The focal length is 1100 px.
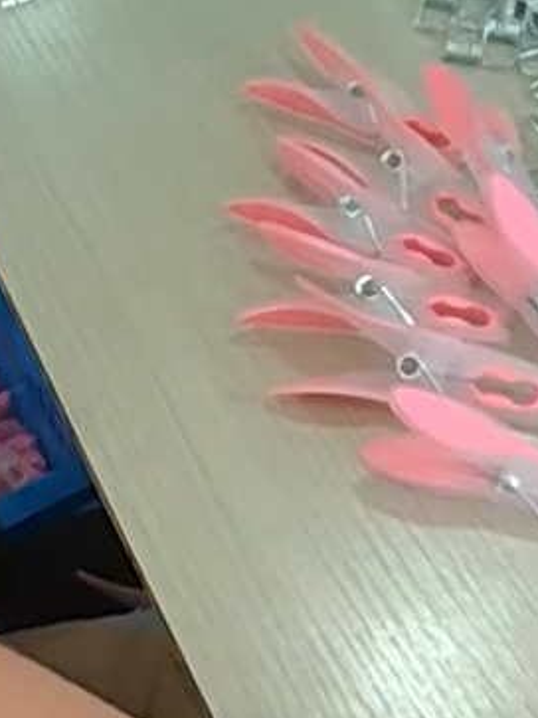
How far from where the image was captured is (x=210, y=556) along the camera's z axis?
0.303 m

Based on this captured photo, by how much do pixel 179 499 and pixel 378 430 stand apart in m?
0.060

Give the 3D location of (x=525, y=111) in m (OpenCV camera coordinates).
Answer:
(0.090, -0.087, 0.391)

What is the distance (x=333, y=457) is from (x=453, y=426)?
3.9 cm

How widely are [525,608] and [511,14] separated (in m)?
0.230

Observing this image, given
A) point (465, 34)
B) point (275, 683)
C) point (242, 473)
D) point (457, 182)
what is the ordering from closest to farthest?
point (275, 683) → point (242, 473) → point (457, 182) → point (465, 34)

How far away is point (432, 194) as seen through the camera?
1.176 ft

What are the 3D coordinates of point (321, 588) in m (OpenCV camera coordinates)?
(0.013, 0.059, 0.299)

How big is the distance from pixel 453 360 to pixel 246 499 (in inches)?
2.79

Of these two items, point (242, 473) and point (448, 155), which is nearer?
point (242, 473)

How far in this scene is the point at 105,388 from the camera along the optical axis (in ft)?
1.084

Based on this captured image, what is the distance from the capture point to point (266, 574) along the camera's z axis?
0.988 feet

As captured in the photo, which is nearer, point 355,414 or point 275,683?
point 275,683

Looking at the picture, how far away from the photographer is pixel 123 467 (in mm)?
317

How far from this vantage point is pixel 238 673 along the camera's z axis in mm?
286

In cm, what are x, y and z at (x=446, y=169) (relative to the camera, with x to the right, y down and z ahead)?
(5.8, -6.3, 36.6)

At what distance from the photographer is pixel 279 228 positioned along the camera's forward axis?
1.138 feet

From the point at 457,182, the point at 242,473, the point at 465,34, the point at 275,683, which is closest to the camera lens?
the point at 275,683

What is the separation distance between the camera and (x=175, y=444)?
0.322 metres

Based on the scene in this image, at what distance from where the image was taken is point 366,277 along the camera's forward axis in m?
0.337

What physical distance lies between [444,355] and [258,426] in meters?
0.057

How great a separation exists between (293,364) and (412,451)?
0.042m
